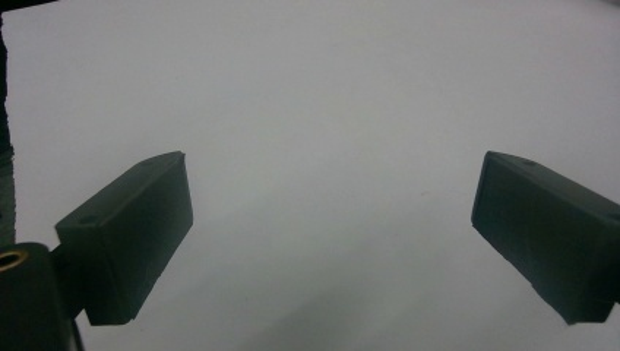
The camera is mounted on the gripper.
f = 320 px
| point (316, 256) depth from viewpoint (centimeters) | 14 |
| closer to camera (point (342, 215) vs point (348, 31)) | point (342, 215) |
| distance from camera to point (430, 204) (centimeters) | 16 |
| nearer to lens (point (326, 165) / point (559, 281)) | point (559, 281) |
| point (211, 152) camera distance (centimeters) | 19 |
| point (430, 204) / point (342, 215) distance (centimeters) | 4 |
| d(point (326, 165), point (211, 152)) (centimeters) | 7 |
